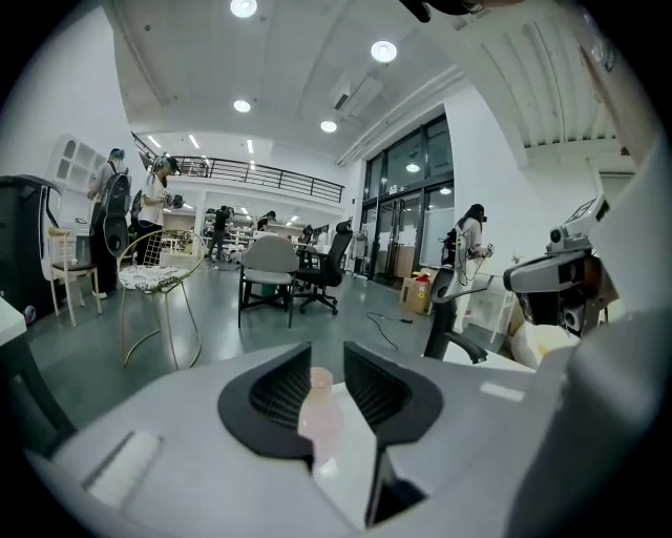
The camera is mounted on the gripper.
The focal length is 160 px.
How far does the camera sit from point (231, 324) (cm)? 120.5 centimetres
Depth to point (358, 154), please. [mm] 5239 millimetres
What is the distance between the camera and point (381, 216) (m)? 4.755 metres
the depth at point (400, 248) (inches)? 158.1 inches
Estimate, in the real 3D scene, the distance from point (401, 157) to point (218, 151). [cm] 725.0 centimetres
